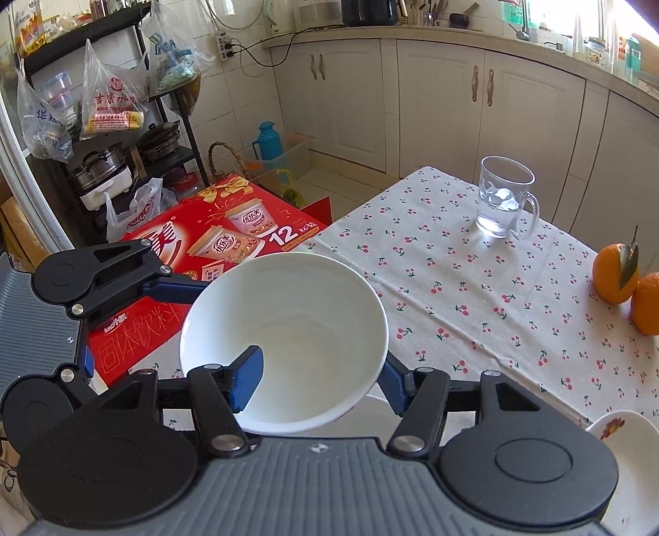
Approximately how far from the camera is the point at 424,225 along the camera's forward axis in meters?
0.42

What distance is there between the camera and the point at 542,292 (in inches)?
12.43

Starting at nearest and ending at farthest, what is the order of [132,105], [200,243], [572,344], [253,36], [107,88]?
[572,344] < [200,243] < [107,88] < [132,105] < [253,36]

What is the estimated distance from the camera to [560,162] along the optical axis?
0.76 m

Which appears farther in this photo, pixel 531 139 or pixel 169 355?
pixel 531 139

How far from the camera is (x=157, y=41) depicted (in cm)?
73.5

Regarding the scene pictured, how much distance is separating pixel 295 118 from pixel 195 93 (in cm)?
78.7

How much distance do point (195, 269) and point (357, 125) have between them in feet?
4.11

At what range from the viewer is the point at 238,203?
57.2 cm

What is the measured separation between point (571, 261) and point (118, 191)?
1360mm

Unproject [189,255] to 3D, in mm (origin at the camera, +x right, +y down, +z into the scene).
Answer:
(-219, -46, 486)

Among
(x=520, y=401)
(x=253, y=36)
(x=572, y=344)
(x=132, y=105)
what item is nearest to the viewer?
(x=520, y=401)

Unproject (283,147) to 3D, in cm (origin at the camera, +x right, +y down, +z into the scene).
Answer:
(-20.9, -80.2, 170.2)

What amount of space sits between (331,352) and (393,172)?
1.42 metres

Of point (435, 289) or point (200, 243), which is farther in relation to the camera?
point (200, 243)

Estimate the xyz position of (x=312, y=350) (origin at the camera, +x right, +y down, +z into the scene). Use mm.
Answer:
(-3, 36, 163)

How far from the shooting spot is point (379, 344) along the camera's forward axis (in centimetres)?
13.5

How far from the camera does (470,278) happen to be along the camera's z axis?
1.129ft

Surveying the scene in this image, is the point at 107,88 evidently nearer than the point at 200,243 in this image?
No

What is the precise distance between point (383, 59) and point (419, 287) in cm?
117.1

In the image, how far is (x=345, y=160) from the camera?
159.8 centimetres

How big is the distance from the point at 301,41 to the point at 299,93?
344 millimetres

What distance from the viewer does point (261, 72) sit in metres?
1.45
